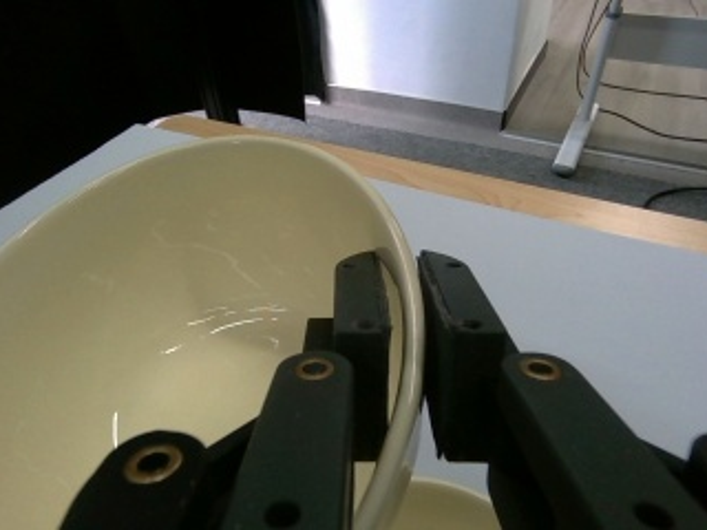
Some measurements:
**Question:** Check: the surface at (x=197, y=389) nearer than 84 mm to camera?
**Answer:** no

**Question:** Estimate how far from the lens the bowl at (x=164, y=332) is. Answer in a sentence.
**Answer:** Seen from the camera, the bowl at (x=164, y=332) lies at a depth of 190 mm.

**Question:** Is the surface at (x=549, y=149) farther from the camera than the surface at (x=27, y=478), or is it the other way around? Answer in a sentence.
**Answer:** Given the surface at (x=549, y=149) and the surface at (x=27, y=478), the farther one from the lens is the surface at (x=549, y=149).

**Question:** Is it the surface at (x=330, y=109) or the surface at (x=524, y=383) that's closer to the camera? Answer in a sentence.
**Answer:** Of the surface at (x=524, y=383) and the surface at (x=330, y=109), the one nearer the lens is the surface at (x=524, y=383).

**Question:** So how far away from us is the surface at (x=374, y=140) in this picture? Answer in a sentence.
**Answer:** Looking through the camera, the surface at (x=374, y=140) is about 1925 mm away.

**Question:** Measure the straight-line distance from the surface at (x=330, y=109) to the bowl at (x=164, y=332). Answer in a sentence.
**Answer:** The distance of the surface at (x=330, y=109) from the bowl at (x=164, y=332) is about 2071 mm.

